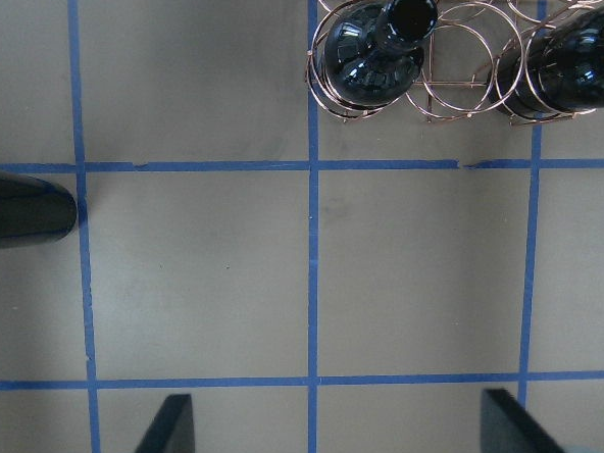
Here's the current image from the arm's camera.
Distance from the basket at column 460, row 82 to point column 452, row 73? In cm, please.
Around 1.2 cm
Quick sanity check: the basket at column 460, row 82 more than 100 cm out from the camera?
No
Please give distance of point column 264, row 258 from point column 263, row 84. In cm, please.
Around 18.4 cm
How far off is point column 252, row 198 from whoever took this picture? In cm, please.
Around 50.3 cm
